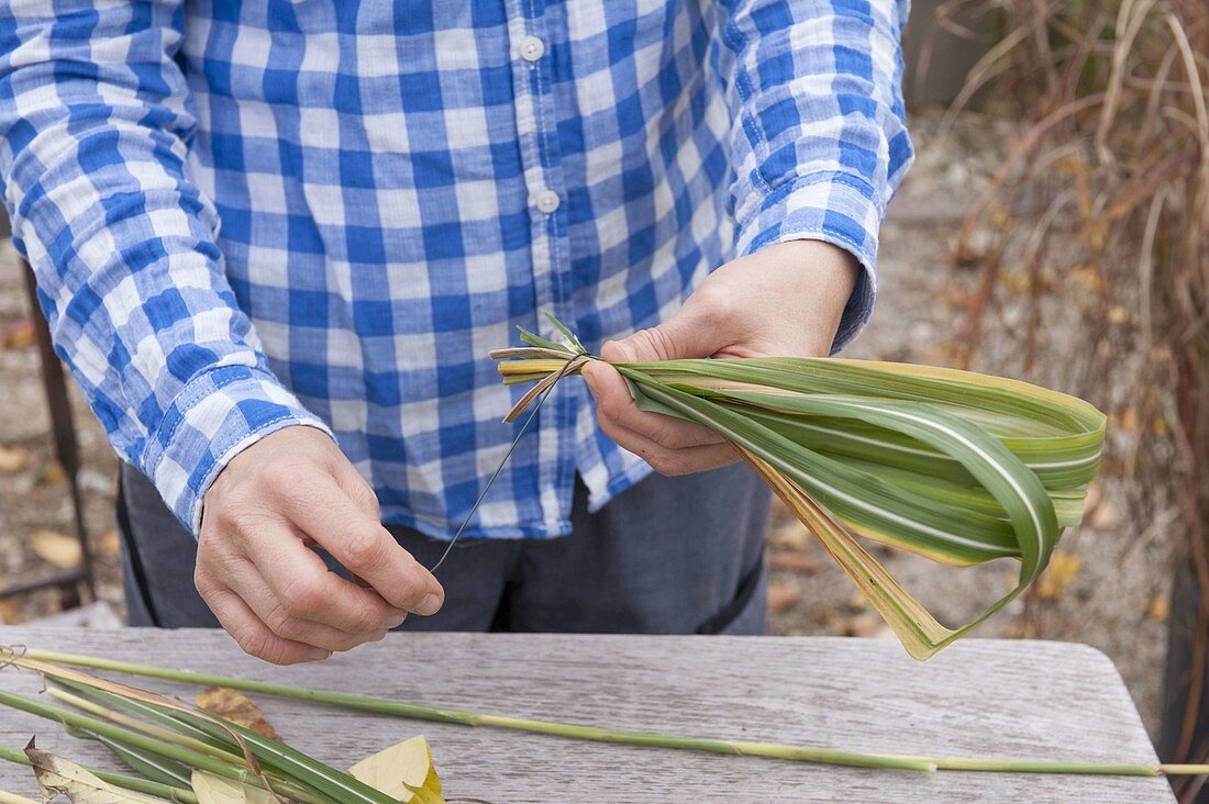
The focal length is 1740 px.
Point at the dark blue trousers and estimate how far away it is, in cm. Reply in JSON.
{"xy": [529, 577], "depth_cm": 117.4}
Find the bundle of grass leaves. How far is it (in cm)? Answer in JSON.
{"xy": [878, 457], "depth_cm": 85.3}
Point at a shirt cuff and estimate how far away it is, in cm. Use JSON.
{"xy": [217, 433], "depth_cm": 89.2}
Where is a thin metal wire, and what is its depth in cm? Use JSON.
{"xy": [500, 465], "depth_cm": 96.9}
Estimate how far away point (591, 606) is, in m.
1.19
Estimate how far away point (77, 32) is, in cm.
94.5
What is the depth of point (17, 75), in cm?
93.7
